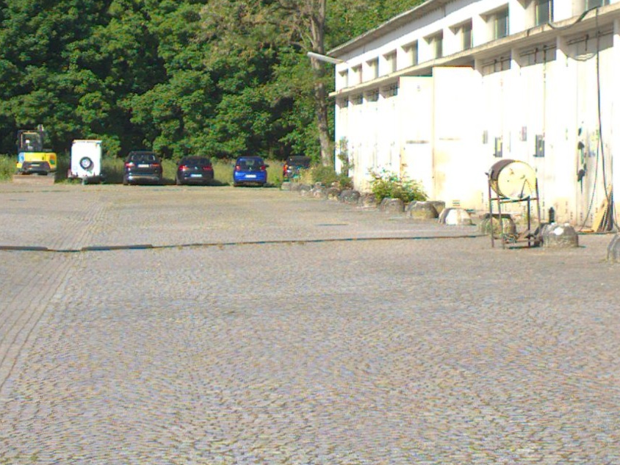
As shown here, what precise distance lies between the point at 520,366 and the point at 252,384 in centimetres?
213

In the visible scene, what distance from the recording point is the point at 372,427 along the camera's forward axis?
546 inches

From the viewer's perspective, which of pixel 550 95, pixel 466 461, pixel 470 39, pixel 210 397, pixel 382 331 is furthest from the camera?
pixel 470 39

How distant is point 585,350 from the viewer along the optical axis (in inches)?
739

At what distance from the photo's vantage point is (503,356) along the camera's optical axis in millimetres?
18179

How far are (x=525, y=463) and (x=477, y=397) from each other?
3.11 m

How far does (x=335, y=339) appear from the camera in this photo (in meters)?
19.8

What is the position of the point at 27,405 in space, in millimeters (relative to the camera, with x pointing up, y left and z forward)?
(-1067, 1748, 15558)

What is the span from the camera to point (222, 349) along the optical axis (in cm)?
1935

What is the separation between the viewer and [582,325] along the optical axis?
21.1 m

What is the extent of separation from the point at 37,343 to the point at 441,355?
3.88 metres

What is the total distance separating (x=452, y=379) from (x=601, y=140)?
32.8m

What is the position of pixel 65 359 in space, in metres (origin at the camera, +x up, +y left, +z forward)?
(-0.95, 1.83, 18.85)

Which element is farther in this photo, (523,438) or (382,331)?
(382,331)

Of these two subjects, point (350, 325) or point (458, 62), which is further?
point (458, 62)

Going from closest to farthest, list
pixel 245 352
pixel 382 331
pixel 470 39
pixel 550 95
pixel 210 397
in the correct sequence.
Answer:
1. pixel 210 397
2. pixel 245 352
3. pixel 382 331
4. pixel 550 95
5. pixel 470 39

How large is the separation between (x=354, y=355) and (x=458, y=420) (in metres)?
4.25

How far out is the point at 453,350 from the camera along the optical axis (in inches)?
742

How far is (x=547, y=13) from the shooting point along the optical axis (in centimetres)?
5563

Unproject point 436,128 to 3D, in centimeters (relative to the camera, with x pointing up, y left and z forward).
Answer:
(290, -354, 7041)

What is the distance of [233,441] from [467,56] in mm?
53067

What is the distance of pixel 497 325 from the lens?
21.1 metres

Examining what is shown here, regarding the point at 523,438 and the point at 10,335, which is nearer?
the point at 523,438
